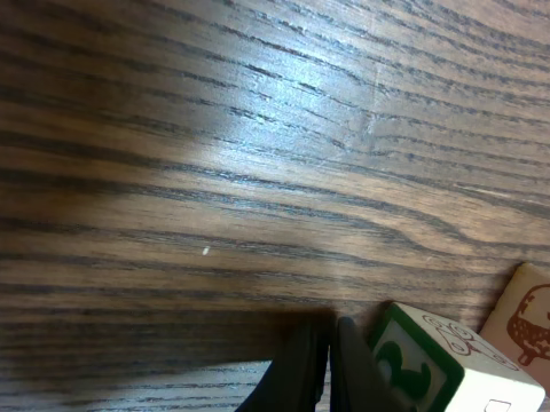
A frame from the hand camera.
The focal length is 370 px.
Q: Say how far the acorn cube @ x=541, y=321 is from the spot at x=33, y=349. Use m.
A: 0.125 m.
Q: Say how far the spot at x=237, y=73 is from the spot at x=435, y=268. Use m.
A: 0.073 m.
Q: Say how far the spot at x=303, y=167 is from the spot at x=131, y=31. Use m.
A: 0.041 m.
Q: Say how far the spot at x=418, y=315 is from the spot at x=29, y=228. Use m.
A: 0.090 m.
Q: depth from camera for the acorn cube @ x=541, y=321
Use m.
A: 0.098 m.
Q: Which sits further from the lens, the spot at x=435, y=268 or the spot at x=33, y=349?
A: The spot at x=435, y=268.
